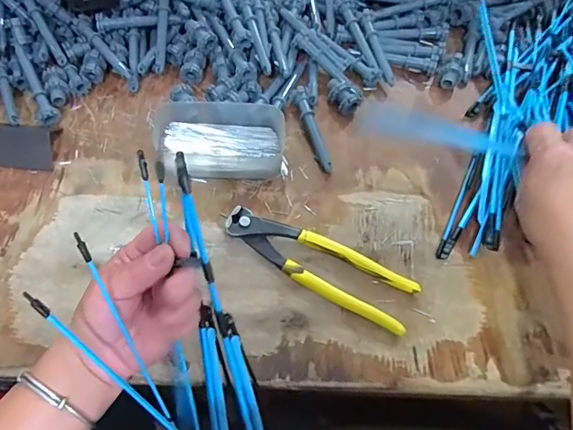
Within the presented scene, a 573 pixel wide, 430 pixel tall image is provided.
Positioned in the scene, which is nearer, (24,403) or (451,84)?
(24,403)

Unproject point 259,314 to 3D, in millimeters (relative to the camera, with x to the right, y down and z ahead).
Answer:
(-23, 79, 360)

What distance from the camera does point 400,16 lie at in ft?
1.788

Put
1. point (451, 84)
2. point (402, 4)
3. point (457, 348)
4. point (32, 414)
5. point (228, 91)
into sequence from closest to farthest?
point (32, 414) < point (457, 348) < point (228, 91) < point (451, 84) < point (402, 4)

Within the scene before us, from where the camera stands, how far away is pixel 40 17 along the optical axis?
0.443 meters

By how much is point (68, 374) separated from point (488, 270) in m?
0.345

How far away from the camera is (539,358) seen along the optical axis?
1.234 ft

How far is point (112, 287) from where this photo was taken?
26.5 cm

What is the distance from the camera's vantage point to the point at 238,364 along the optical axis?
314 mm

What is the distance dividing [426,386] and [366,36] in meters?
0.362

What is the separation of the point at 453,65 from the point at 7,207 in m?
0.477

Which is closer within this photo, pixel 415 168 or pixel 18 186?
pixel 18 186

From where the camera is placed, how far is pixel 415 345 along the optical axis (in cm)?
36.6

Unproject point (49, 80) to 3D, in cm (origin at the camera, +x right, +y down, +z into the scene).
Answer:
(-24.0, -13.6, 42.1)

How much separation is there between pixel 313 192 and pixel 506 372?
20.7cm

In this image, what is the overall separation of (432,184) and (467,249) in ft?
0.229

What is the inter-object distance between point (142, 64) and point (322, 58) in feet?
0.626

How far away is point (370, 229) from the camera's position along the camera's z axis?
413mm

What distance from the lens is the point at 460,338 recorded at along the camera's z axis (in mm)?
375

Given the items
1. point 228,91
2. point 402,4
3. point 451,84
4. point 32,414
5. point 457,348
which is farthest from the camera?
point 402,4

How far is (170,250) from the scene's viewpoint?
0.263m

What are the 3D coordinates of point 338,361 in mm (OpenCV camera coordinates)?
(38, 112, 351)

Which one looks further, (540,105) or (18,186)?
(540,105)
